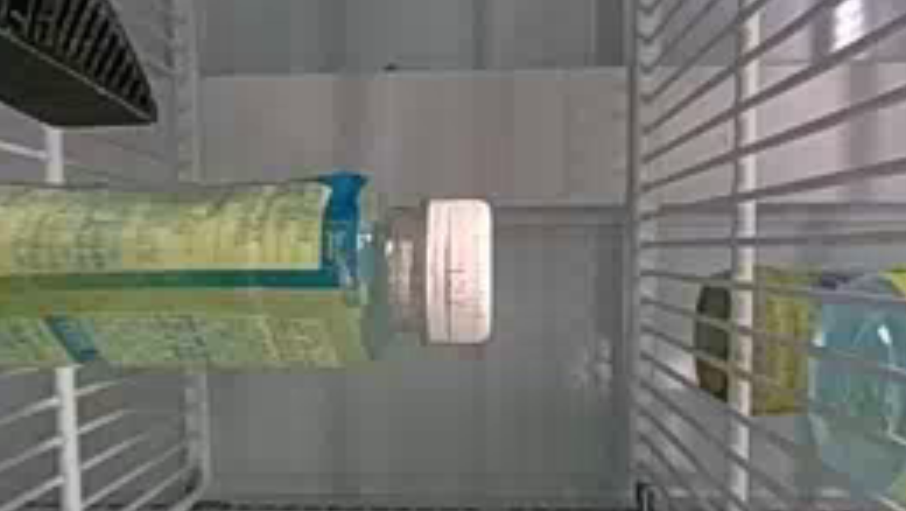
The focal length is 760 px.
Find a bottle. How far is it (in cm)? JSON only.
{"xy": [232, 274], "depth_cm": 19.3}
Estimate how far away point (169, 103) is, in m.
0.473
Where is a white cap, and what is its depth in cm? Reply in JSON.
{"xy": [459, 218], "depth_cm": 20.6}
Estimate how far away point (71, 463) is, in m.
0.319
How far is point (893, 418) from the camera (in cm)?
20.2
